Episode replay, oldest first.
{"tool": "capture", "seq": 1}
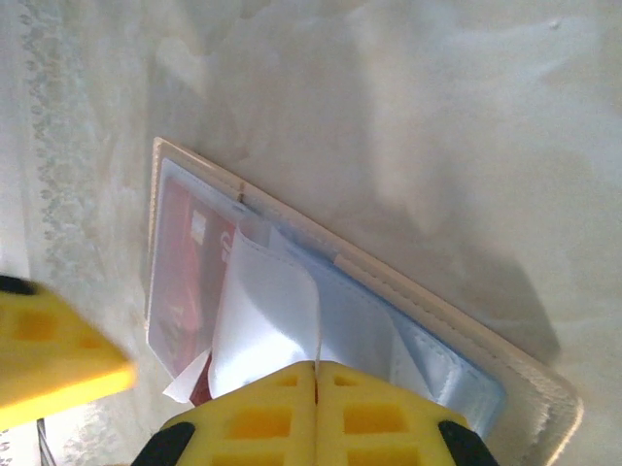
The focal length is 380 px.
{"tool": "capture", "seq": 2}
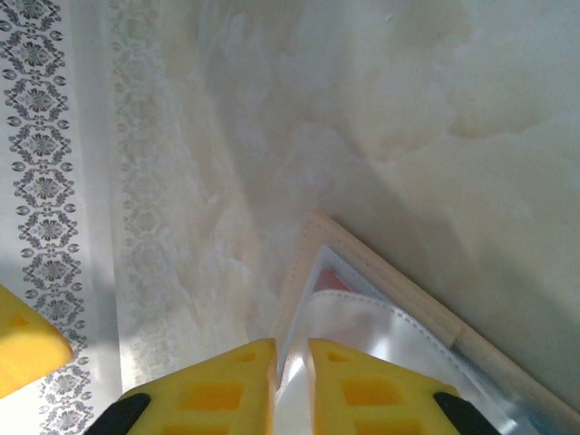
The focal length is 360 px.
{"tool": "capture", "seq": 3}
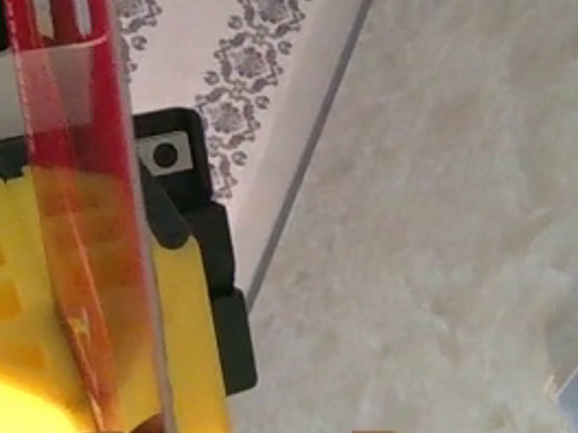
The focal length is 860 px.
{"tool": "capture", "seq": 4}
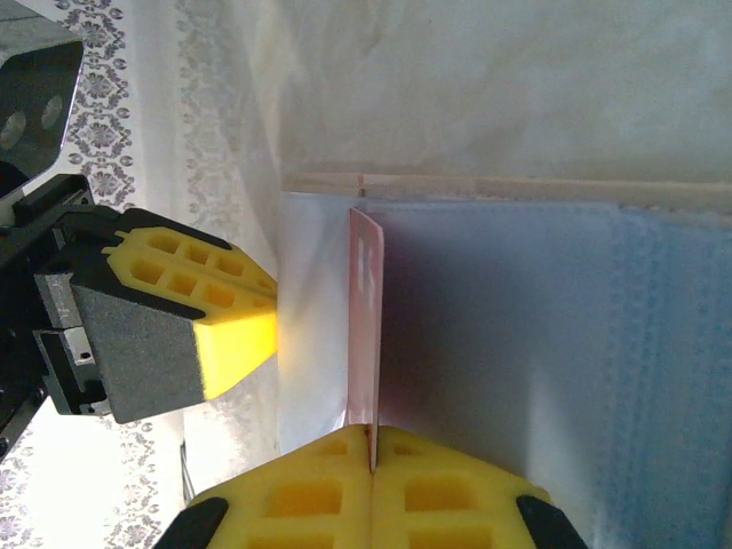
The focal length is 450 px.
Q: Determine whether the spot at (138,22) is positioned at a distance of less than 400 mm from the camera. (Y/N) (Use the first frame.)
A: Y
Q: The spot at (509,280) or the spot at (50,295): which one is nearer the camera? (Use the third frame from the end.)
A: The spot at (509,280), by the look of it.
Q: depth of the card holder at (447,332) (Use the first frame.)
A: Estimated at 80 mm.
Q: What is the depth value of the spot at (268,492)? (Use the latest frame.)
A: Roughly 66 mm.
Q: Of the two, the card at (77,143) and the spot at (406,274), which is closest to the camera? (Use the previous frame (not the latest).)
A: The card at (77,143) sits closer.
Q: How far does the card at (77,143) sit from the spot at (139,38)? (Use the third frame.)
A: Estimated: 731 mm.
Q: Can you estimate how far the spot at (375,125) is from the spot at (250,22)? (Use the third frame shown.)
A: ~217 mm
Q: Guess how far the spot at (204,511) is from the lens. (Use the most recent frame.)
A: Somewhere near 60 mm.
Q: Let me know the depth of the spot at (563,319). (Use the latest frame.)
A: The camera is 67 mm from the spot at (563,319).
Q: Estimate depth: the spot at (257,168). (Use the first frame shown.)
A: I'd say 125 mm.
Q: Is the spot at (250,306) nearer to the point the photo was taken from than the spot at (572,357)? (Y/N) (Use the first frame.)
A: N
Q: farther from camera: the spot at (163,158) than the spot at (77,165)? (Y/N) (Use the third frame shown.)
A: Y
